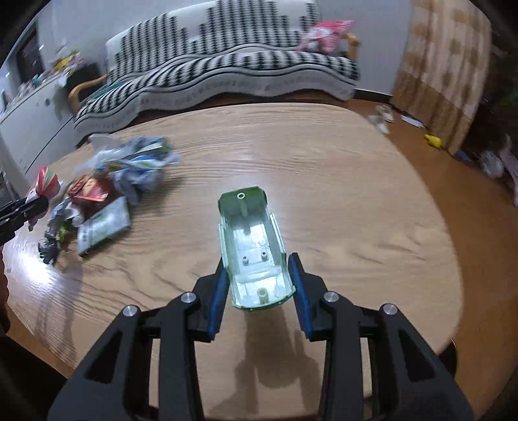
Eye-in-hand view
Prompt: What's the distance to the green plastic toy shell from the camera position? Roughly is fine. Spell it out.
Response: one hundred eighteen millimetres

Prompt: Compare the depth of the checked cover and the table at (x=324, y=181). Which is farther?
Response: the checked cover

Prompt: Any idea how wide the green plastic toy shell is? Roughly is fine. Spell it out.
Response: thirty-six millimetres

